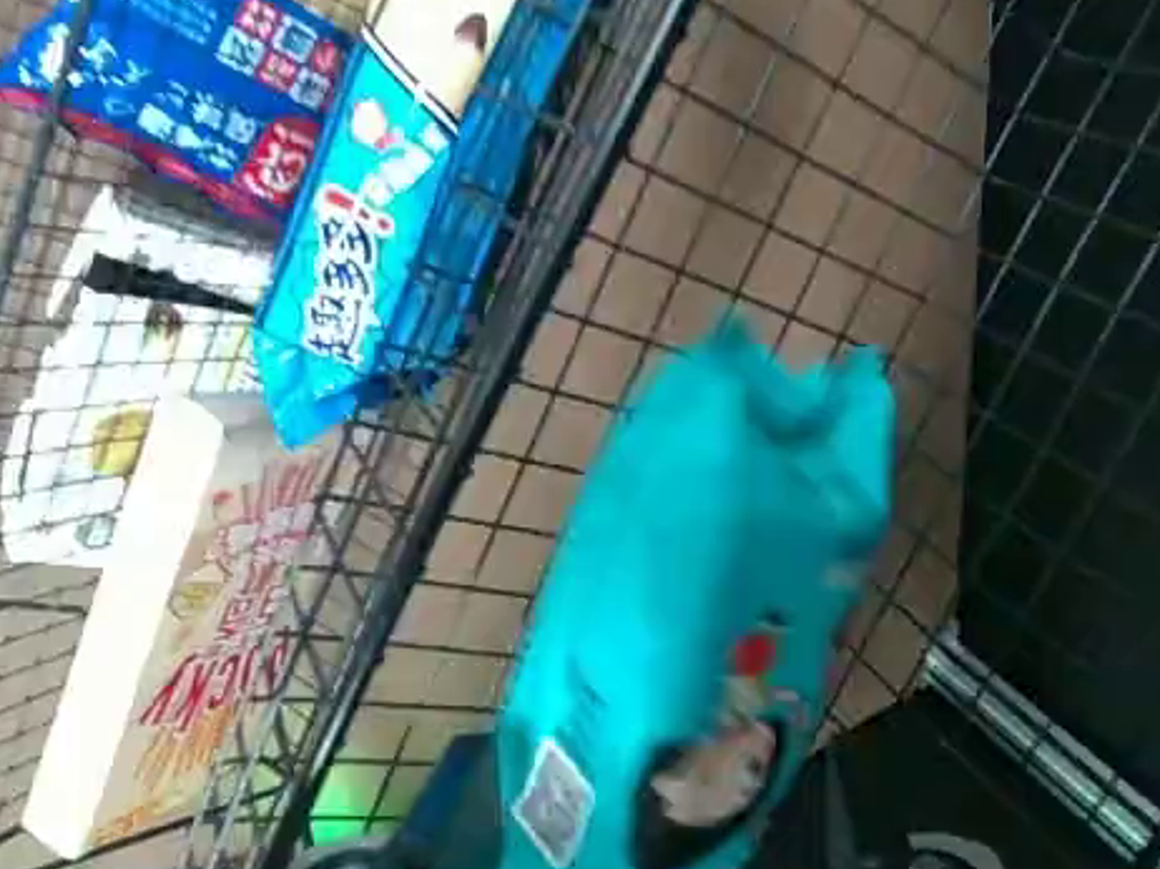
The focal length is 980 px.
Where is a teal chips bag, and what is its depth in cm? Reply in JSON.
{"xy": [701, 576], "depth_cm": 13.2}
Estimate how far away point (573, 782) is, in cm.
14.2
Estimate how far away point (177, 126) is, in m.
0.375
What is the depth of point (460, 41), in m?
0.268
